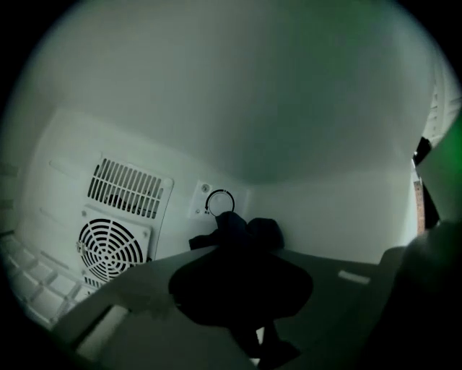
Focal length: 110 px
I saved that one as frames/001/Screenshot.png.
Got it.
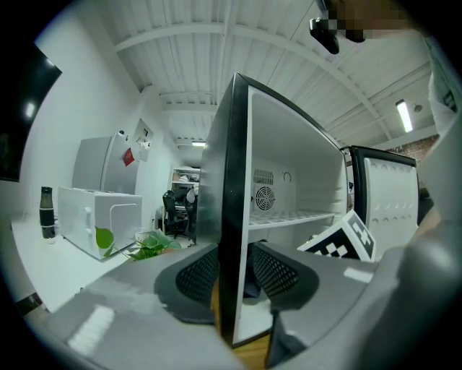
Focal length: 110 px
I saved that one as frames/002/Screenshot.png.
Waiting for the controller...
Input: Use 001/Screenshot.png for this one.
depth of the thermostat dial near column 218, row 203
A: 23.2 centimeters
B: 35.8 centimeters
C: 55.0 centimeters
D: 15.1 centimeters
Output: D
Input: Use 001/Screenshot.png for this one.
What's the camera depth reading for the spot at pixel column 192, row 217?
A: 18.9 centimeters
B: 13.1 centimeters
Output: B
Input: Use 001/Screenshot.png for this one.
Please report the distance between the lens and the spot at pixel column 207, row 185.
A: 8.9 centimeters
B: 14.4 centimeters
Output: B
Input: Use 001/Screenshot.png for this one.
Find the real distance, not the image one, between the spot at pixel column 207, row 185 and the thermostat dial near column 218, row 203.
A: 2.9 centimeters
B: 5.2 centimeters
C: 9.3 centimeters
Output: A
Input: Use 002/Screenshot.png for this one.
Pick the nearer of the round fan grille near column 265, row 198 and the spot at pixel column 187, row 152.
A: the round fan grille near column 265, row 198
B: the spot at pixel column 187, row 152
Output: A
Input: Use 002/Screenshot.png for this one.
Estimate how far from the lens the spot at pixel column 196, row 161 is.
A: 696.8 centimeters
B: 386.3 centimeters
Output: B
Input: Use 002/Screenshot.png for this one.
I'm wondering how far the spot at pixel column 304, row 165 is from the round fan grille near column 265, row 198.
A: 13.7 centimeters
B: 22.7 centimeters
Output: B
